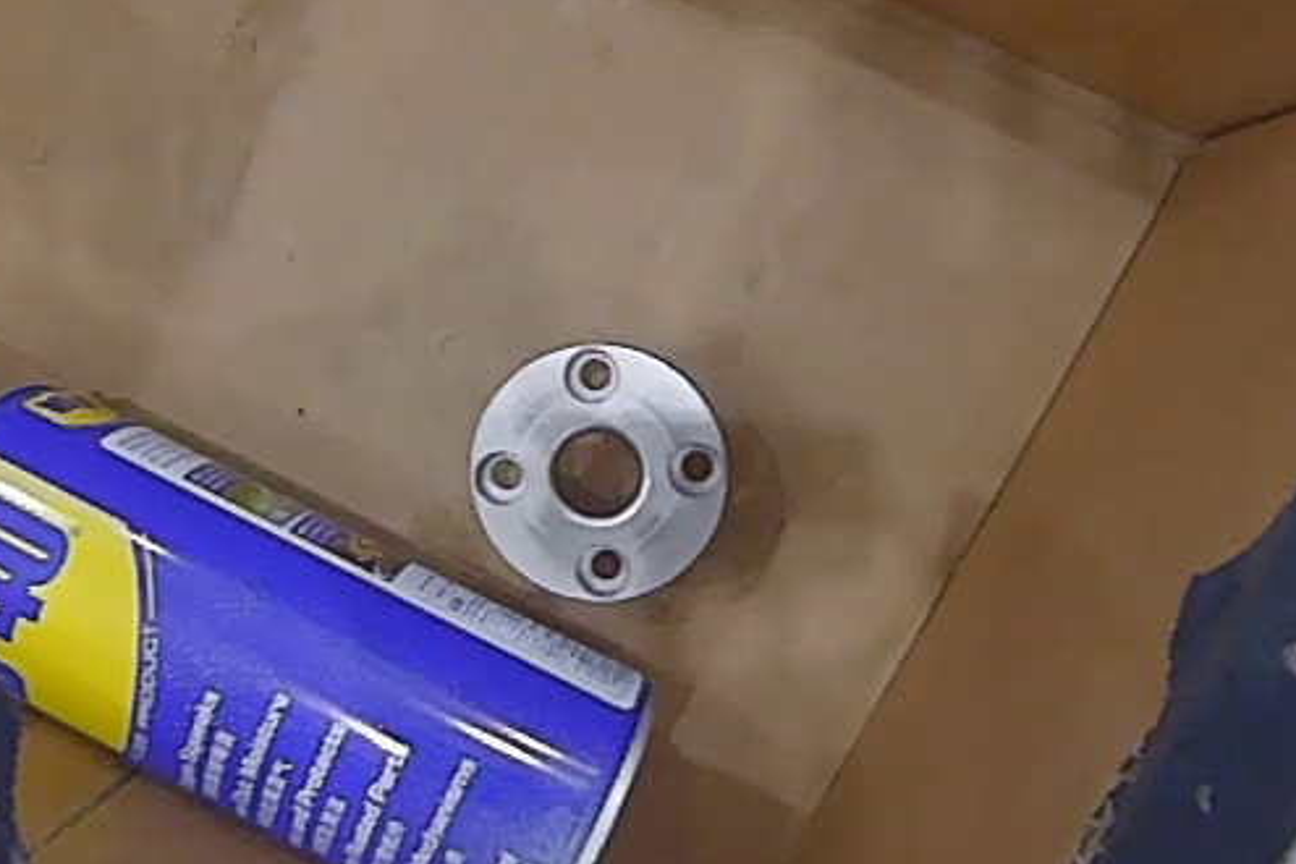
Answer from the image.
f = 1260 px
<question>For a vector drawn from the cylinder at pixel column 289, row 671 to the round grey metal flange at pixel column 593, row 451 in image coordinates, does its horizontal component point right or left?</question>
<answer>right</answer>
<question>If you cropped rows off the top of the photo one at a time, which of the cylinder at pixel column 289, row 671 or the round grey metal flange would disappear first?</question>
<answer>the round grey metal flange</answer>
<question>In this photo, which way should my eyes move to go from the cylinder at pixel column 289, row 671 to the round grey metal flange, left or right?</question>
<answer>right</answer>
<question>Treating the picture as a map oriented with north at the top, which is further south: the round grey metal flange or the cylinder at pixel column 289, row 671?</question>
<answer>the cylinder</answer>
